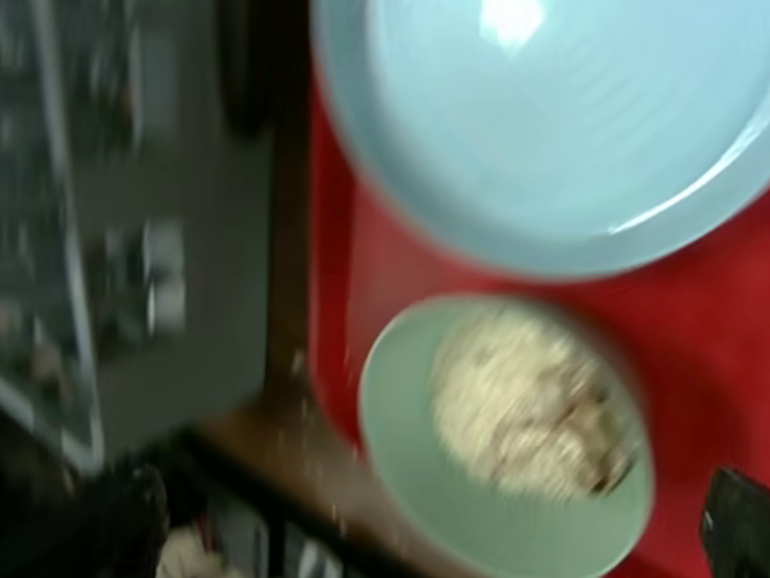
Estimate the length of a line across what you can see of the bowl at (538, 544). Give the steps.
Real span: about 14.2 cm
Edges: (393, 321), (627, 556)
Span in the image = sqrt((627 - 393)^2 + (556 - 321)^2) = 332 px
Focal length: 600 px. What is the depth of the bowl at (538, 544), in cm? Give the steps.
Distance from the camera = focal length * real span / span in the image = 600 * 14.2 / 332 = 25.7 cm
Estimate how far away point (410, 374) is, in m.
0.29
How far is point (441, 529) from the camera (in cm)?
28.6
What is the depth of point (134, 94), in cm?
25.0
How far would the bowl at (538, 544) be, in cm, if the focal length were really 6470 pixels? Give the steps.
Distance from the camera = focal length * real span / span in the image = 6470 * 14.2 / 332 = 276.7 cm
